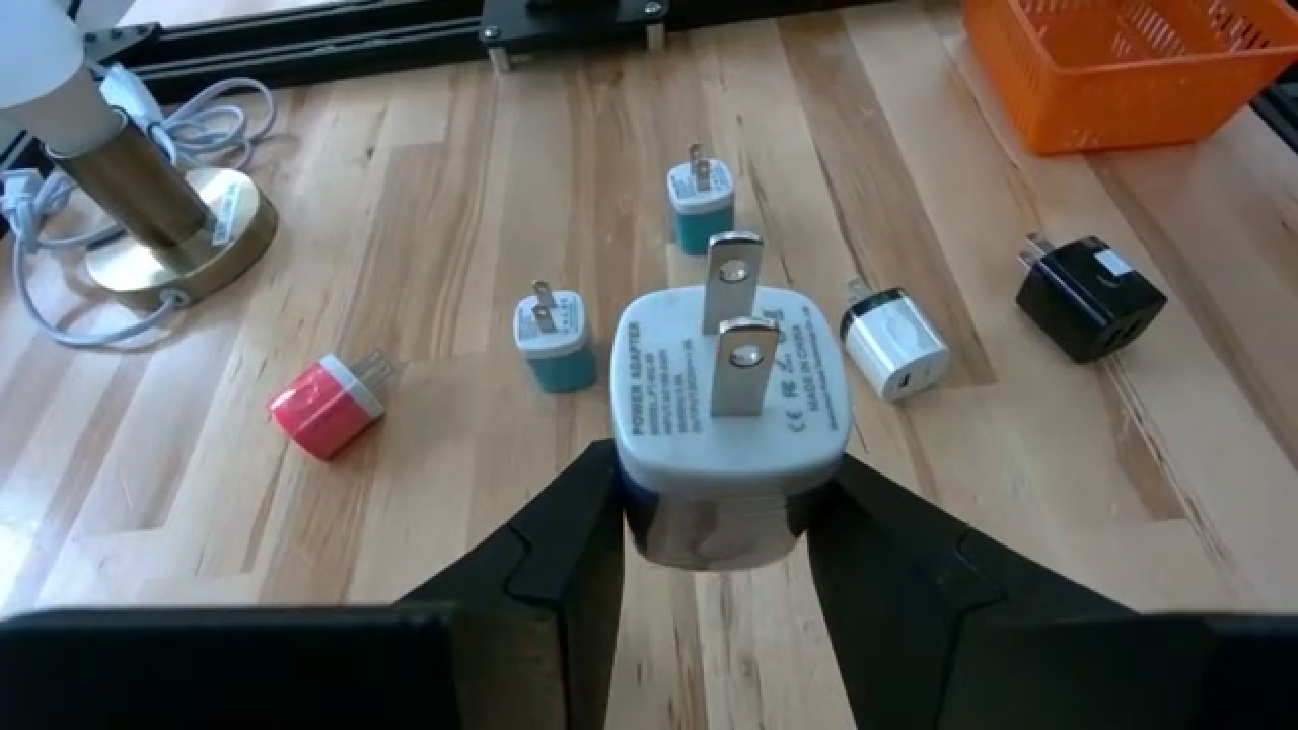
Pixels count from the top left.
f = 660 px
Operator: Is the red plug at (327,406) closest to the left or right edge of the photo?
Robot: left
Operator: Is there more horizontal room between the red plug at (327,406) and the left edge of the photo than between it and the right edge?
Robot: no
Operator: In the camera view, does sliding the black plug at (1088,297) away from the white charger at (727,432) mean moving it right or left?
Robot: right
Operator: If the image were rotated 180 degrees, which side of the black plug at (1088,297) would the white charger be on, right or left?
Robot: right
Operator: If an ultrasonic sensor beside the lens pinged both, which echo would return first: the white charger or the red plug at (327,406)?
Robot: the white charger
Operator: In image coordinates where y increases downward, which object has the bigger y value: the black plug at (1088,297) or the white charger?
Robot: the white charger
